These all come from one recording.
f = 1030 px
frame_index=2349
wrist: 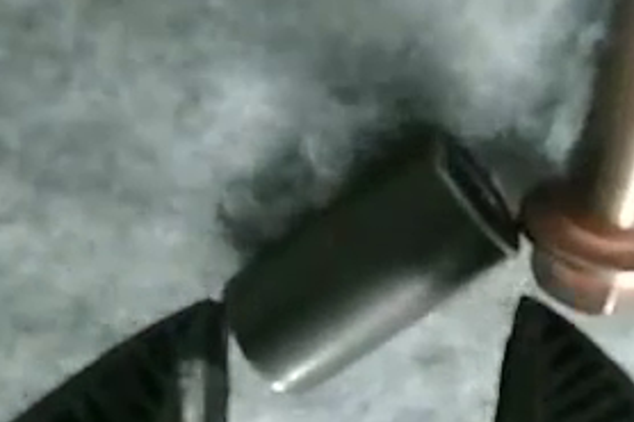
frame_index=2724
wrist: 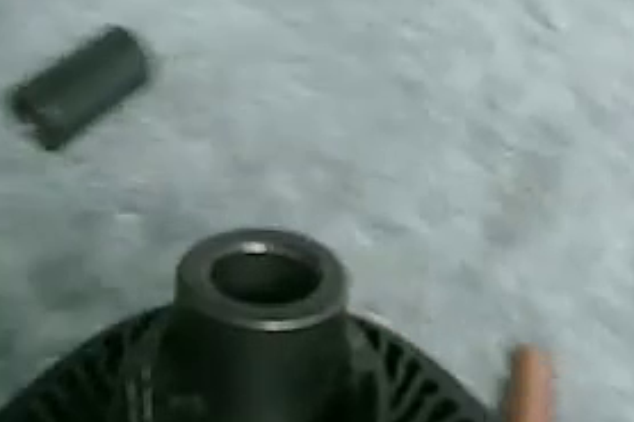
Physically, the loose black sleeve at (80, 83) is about 3.4cm in length.
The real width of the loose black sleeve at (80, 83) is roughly 1.7cm.
